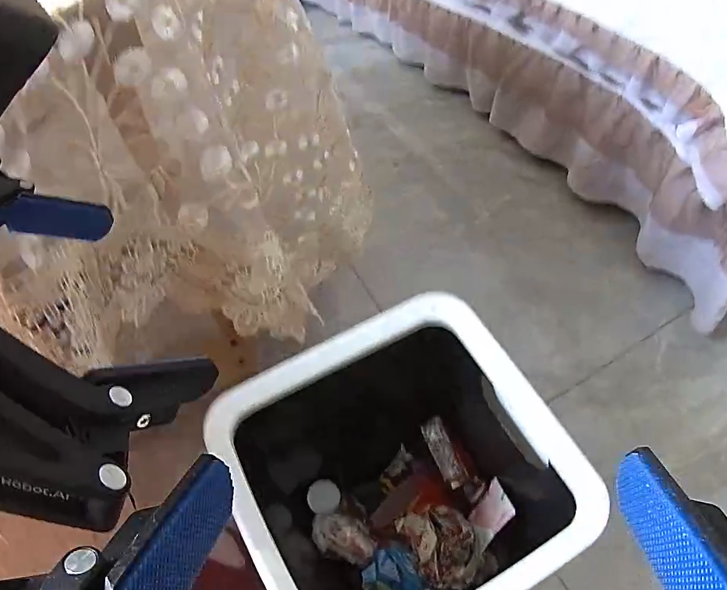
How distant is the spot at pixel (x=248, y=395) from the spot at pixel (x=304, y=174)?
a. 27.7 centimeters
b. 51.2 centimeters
a.
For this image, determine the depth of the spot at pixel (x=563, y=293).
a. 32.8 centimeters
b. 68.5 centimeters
b.
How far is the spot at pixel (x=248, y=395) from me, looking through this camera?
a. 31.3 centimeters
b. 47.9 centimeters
a.
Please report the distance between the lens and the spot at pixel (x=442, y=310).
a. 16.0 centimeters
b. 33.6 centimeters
b.
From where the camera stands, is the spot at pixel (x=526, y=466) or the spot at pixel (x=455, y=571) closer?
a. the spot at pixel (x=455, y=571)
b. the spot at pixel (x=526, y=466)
b.
